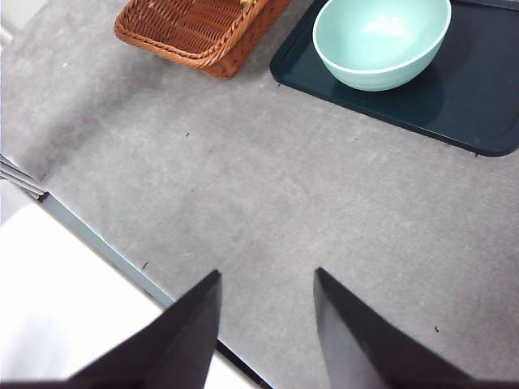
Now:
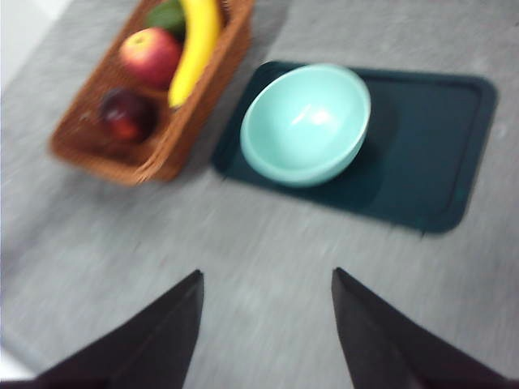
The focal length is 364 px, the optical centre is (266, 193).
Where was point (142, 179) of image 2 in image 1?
[204, 64]
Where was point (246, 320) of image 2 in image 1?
[284, 210]
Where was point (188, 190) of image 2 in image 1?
[243, 90]
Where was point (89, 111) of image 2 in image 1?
[155, 2]
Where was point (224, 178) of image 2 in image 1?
[279, 85]
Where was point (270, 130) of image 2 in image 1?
[340, 35]
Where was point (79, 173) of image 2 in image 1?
[138, 63]
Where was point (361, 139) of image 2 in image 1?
[436, 48]
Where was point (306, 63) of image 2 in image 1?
out of view
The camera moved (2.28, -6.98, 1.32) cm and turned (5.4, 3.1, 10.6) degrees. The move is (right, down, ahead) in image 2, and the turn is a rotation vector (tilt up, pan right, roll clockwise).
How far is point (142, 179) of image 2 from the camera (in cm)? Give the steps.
In image 1: (204, 64)
Lens distortion: small
Without the rotation = (204, 64) rotated by (-5.4, -3.1, -10.6) degrees = (166, 115)
Disparity in y = 115 − 179 = -64 px
Pixels from centre = 115 − 193 = -78 px
Depth = (focal length × move down − pixels from centre × move ahead) ÷ disparity = (364 × (-6.98) − (-78) × 1.32) ÷ (-64) = (-2540.72 − (-102.96)) ÷ (-64) = -2437.76 ÷ (-64) = 38.1 cm
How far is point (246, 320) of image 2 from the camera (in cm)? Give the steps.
In image 1: (284, 210)
Lens distortion: small
Without the rotation = (284, 210) rotated by (-5.4, -3.1, -10.6) degrees = (270, 243)
Disparity in y = 243 − 320 = -77 px
Pixels from centre = 243 − 193 = 50 px
Depth = (focal length × move down − pixels from centre × move ahead) ÷ disparity = (364 × (-6.98) − 50 × 1.32) ÷ (-77) = (-2540.72 − 66) ÷ (-77) = -2606.72 ÷ (-77) = 33.9 cm
